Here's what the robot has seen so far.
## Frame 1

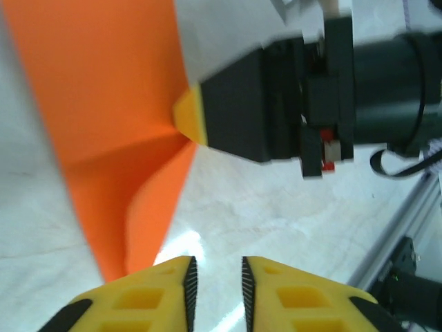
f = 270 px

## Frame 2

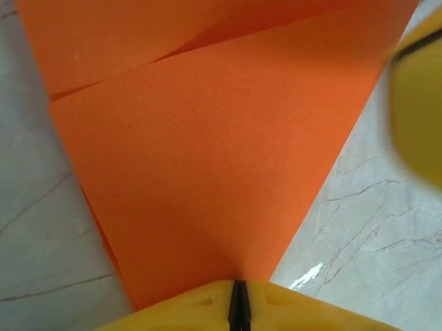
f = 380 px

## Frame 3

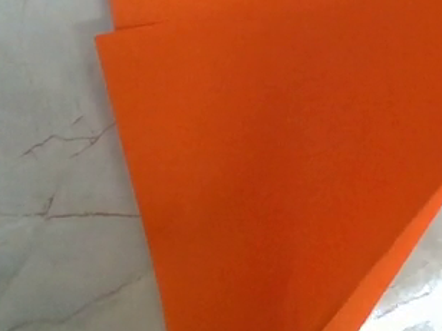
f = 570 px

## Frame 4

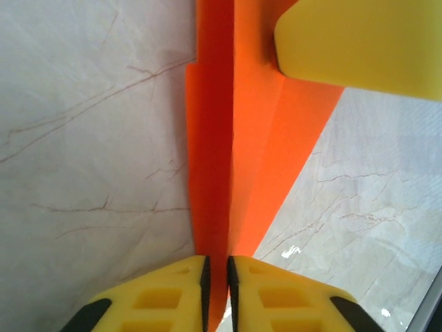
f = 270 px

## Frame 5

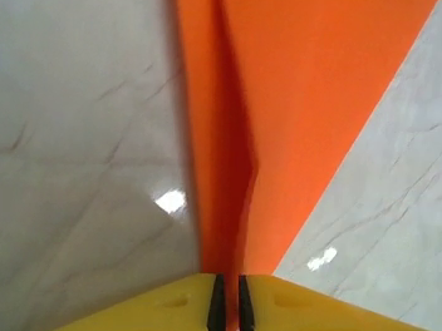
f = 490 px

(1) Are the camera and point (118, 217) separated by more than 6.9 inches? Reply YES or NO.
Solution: NO
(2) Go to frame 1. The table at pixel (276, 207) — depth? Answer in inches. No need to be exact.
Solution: 10 inches or so.
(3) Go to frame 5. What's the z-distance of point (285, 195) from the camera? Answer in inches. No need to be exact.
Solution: Looks like 4 inches.
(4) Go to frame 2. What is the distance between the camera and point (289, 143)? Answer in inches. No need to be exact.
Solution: Looks like 4 inches.
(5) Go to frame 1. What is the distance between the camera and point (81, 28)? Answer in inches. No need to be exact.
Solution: 6 inches from the camera.
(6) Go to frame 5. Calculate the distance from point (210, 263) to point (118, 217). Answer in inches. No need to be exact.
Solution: About 1 inch apart.
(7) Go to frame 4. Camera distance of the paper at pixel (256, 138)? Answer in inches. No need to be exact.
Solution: Estimated at 4 inches.
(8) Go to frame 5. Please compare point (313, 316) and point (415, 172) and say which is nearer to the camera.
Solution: Point (313, 316).
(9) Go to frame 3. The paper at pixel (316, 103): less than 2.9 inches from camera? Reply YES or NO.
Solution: NO
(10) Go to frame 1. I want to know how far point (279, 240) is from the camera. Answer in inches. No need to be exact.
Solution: Approximately 10 inches.
